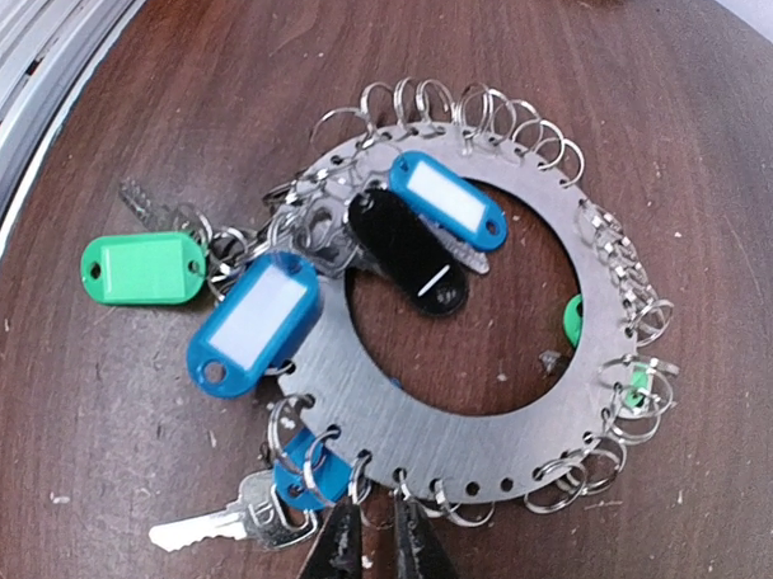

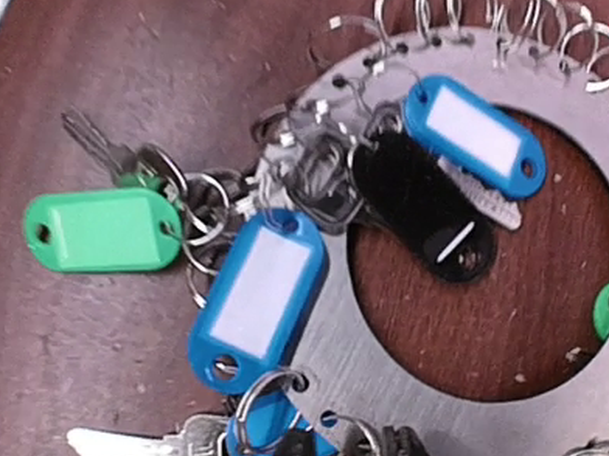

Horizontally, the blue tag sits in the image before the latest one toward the left.
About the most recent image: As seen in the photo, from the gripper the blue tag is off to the right.
